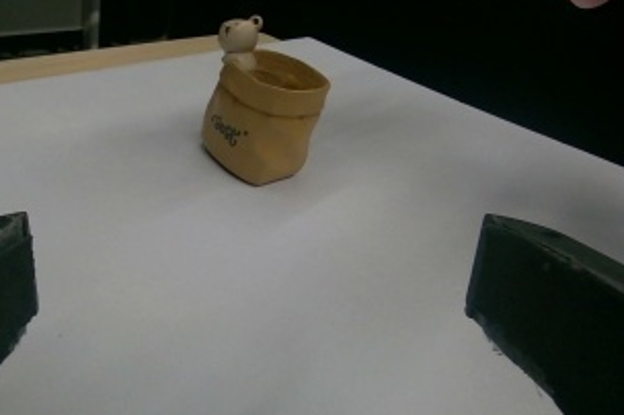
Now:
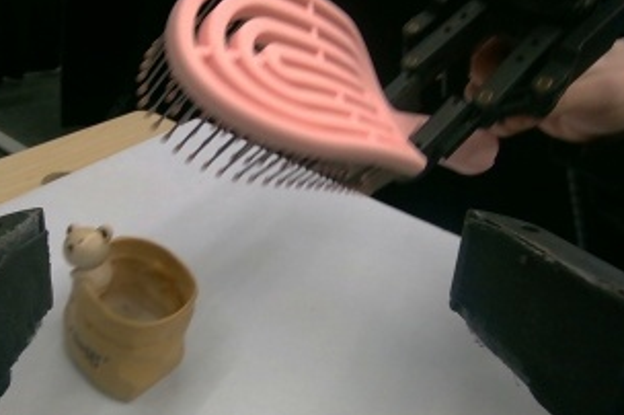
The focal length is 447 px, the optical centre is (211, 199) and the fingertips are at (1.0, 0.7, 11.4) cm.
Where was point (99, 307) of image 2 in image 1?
[246, 75]
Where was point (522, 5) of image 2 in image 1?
out of view
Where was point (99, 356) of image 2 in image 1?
[238, 132]
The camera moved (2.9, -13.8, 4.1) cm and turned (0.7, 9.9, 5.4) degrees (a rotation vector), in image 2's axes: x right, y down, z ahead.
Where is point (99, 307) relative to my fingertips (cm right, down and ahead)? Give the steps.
In image 1: (246, 75)
Lens distortion: small
Without the rotation = (246, 75) rotated by (-0.7, -9.9, -5.4) degrees = (157, 81)
Disparity in y = 81 - 307 = -226 px
Pixels from centre = 81 - 199 = -118 px
Depth = (focal length * move down - pixels from centre * move ahead) / disparity = (447 * (-13.8) - (-118) * 4.1) / (-226) = (-6168.6 - (-483.8)) / (-226) = -5684.8 / (-226) = 25.2 cm
Right of the camera = (x - centre x) * depth / focal length = (99 - 211) * 25.2 / 447 = -6.3 cm
Down from the camera = (y - centre y) * depth / focal length = (307 - 199) * 25.2 / 447 = 6.1 cm
Offset = (right, down, depth) - fingertips = (-6.3, 6.1, 25.2) - (1.0, 0.7, 11.4) = (-7.3, 5.4, 13.8) cm
Between the fingers? no
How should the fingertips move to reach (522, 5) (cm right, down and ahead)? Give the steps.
In image 1: out of view, so can't triangulate
Depth ≈ 20.0 cm
Right of the camera ≈ 14.1 cm
Down from the camera ≈ -8.8 cm
Offset = (right, down, depth) - fingertips = (14.1, -8.8, 20.0) - (1.0, 0.7, 11.4) = (13.1, -9.5, 8.6) cm
Between the fingers? no
